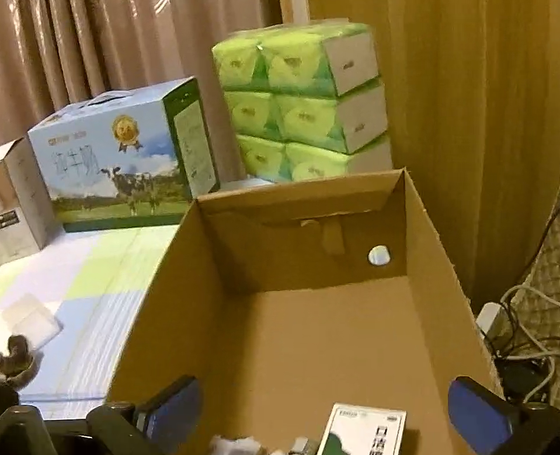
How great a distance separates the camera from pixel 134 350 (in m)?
0.268

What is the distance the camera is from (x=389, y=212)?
0.426 meters

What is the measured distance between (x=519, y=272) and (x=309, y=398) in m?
0.768

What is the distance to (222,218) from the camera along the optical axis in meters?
0.439

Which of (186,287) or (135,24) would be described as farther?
(135,24)

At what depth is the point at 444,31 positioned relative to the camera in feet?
2.115

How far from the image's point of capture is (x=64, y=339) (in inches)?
18.91

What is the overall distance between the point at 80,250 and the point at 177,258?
377 millimetres

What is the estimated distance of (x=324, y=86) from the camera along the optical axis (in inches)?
20.96

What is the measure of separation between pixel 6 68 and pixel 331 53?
1.458 meters

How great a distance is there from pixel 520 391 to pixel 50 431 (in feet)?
2.460

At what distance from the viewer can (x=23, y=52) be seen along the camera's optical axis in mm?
1311

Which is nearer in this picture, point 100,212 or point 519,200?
point 100,212

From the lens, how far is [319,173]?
63.2 centimetres

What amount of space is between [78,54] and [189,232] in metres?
1.297

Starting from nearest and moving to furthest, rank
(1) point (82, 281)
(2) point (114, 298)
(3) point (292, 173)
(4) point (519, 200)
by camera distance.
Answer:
(2) point (114, 298), (1) point (82, 281), (3) point (292, 173), (4) point (519, 200)

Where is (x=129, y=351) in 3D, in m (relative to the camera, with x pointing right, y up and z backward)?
(-0.098, -0.077, -0.263)

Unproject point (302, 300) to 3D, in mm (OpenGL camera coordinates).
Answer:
(24, -78, -464)

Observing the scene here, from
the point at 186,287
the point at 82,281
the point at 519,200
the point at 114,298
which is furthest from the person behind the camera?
the point at 519,200

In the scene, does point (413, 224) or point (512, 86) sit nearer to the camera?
point (413, 224)

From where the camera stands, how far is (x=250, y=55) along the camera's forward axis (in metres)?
0.605

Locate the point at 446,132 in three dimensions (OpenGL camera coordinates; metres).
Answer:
(0.291, 0.175, -0.731)

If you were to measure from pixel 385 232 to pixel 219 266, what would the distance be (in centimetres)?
18.0
